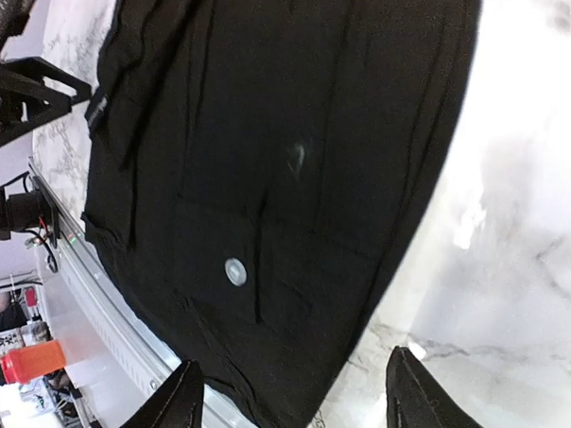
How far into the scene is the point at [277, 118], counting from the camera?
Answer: 12.1 centimeters
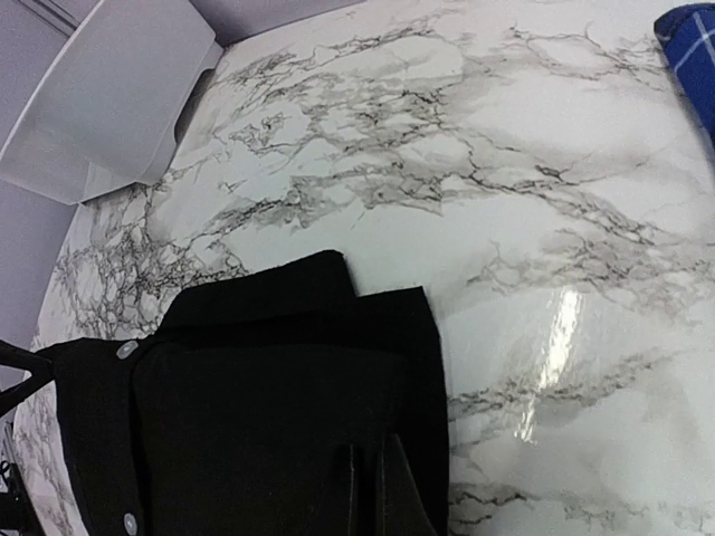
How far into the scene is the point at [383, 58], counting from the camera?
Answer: 26.6 centimeters
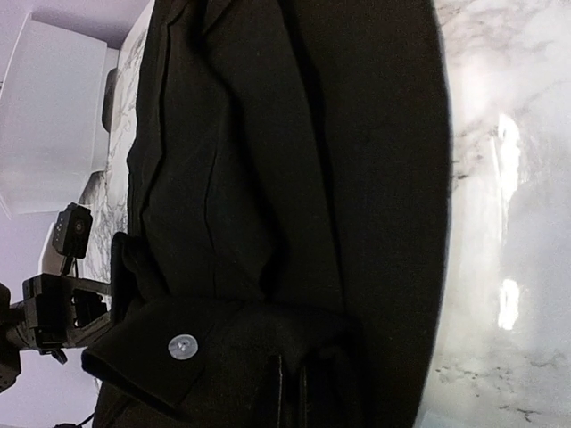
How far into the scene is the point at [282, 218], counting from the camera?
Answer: 11.8 centimeters
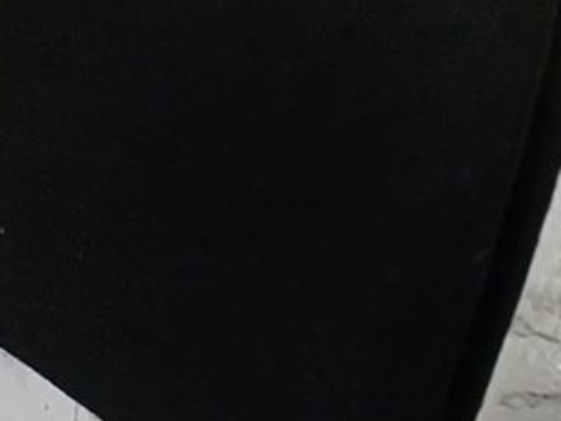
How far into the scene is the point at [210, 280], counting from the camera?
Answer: 11.5 centimeters
